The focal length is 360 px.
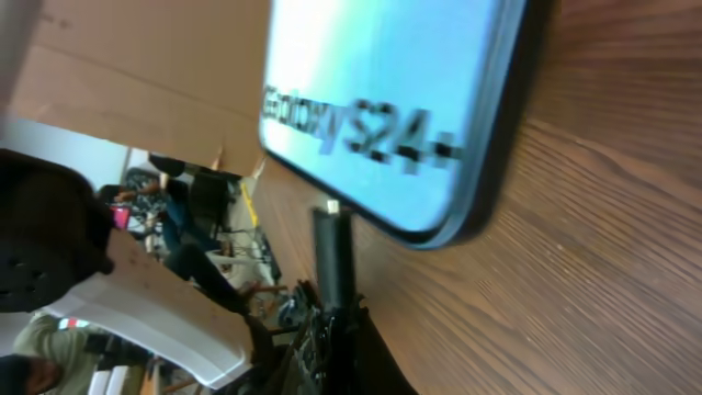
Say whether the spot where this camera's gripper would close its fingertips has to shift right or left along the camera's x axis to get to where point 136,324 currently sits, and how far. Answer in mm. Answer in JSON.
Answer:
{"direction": "left", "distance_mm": 172}

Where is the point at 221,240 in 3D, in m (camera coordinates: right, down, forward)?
(-1.198, 0.425, 3.358)

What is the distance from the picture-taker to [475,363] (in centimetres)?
32.9

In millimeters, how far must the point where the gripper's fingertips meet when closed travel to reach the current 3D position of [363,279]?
401

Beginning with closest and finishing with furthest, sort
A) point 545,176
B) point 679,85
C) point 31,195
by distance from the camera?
point 31,195 → point 679,85 → point 545,176

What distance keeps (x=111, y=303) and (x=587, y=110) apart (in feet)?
1.346

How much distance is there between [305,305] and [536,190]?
0.372 m

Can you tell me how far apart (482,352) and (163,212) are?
311.9 centimetres

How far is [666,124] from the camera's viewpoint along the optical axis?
0.250 m

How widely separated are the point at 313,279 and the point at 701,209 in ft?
1.559

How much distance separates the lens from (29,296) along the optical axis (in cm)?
22.4

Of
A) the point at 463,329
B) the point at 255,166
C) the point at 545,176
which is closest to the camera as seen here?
the point at 545,176

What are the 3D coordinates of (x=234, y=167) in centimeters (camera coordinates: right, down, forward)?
(-27.9, -7.0, 87.3)

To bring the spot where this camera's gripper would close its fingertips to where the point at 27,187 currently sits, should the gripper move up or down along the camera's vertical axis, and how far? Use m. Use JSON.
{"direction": "up", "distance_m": 0.041}

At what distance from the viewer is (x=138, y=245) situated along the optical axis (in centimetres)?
29.2

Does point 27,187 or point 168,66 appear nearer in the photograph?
point 27,187

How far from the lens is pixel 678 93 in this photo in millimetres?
249

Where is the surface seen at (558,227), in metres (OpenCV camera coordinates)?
(0.176, 0.027, 0.295)

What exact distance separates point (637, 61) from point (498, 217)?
163 millimetres

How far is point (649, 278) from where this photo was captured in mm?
240

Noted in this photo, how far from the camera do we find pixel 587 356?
259 mm

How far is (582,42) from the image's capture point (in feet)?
1.018

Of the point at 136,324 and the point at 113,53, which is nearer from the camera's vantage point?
the point at 136,324

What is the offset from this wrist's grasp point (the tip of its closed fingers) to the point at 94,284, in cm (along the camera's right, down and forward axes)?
(-18.0, 2.9, 15.7)

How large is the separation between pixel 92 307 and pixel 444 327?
0.310 m

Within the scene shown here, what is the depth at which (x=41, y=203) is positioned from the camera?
22.5cm

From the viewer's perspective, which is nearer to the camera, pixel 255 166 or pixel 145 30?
pixel 145 30
